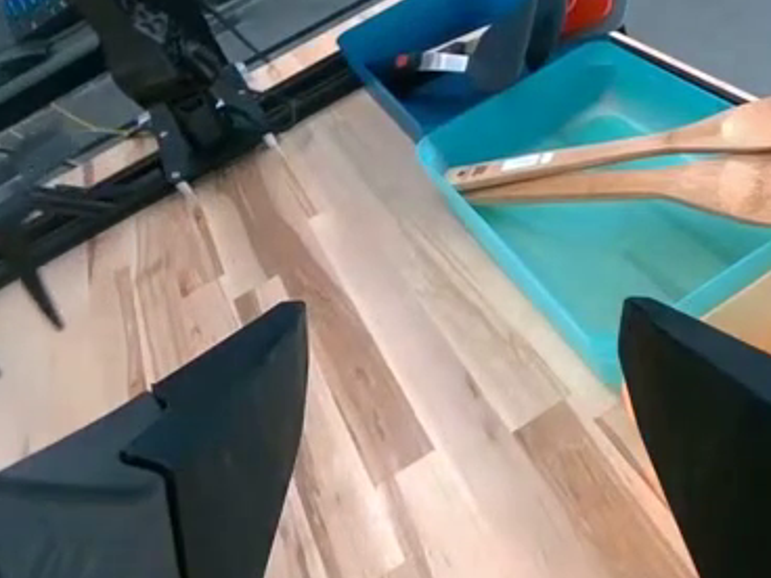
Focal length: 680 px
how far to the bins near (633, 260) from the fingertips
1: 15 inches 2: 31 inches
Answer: 1
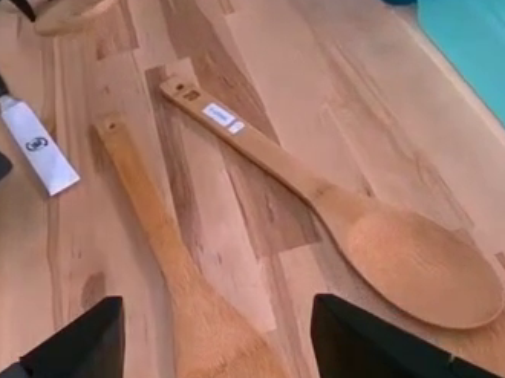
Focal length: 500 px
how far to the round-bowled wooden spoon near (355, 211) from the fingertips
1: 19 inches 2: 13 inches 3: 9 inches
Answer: 3
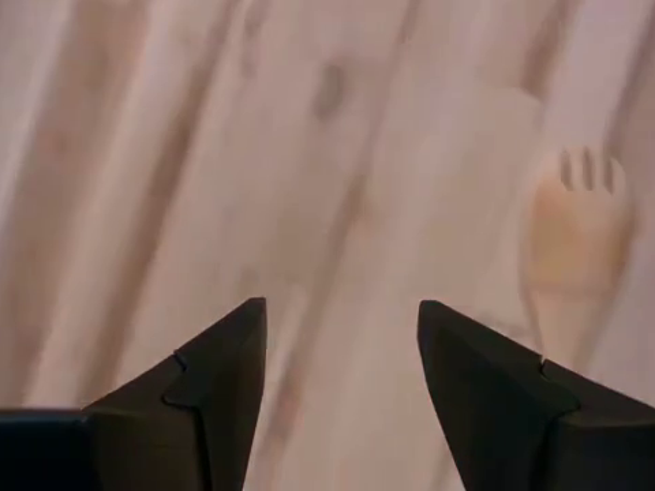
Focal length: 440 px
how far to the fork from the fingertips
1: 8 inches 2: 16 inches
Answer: 1
